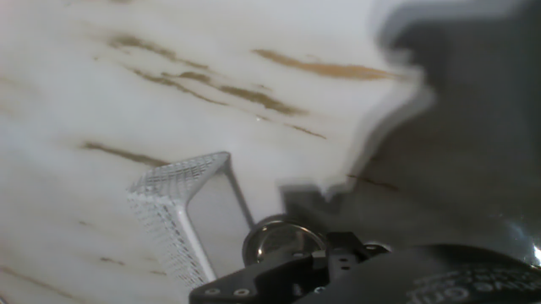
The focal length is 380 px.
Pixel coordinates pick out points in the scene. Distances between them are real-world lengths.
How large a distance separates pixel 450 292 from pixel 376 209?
14.3cm

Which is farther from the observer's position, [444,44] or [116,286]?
[116,286]

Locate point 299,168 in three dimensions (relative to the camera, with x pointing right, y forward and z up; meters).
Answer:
(0.014, 0.220, -0.009)

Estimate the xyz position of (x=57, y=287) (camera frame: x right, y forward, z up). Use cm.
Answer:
(-18.7, 32.8, -11.5)

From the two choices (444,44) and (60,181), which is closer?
(444,44)

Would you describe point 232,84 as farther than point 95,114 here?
No

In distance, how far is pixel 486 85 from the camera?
178 mm

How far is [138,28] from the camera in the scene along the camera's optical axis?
0.688 ft

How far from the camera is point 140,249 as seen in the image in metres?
0.282

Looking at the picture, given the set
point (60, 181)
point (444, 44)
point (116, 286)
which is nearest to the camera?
point (444, 44)

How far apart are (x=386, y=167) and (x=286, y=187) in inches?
2.31

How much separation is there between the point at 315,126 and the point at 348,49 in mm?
44

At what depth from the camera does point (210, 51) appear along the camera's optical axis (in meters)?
0.205

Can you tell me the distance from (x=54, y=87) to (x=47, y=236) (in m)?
0.130

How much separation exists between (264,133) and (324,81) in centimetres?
4.6

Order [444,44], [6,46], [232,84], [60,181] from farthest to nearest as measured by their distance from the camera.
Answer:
[60,181] → [6,46] → [232,84] → [444,44]

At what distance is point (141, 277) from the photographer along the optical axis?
295 mm

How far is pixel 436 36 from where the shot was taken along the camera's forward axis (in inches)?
6.88

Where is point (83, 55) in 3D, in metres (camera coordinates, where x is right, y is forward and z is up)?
(-0.113, 0.225, 0.058)

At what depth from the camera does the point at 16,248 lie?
319 millimetres

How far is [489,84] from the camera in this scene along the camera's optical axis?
0.582ft

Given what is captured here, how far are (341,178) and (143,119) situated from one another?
125 millimetres

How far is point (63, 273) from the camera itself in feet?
1.040
